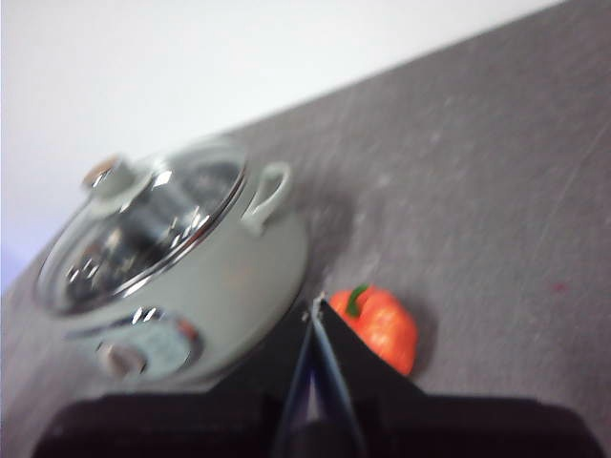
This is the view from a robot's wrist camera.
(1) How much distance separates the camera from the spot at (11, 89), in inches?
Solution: 36.9 inches
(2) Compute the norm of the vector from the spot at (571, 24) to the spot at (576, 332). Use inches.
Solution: 18.7 inches
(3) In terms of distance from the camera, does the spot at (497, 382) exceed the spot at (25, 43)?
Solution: no
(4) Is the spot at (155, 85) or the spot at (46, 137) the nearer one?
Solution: the spot at (155, 85)
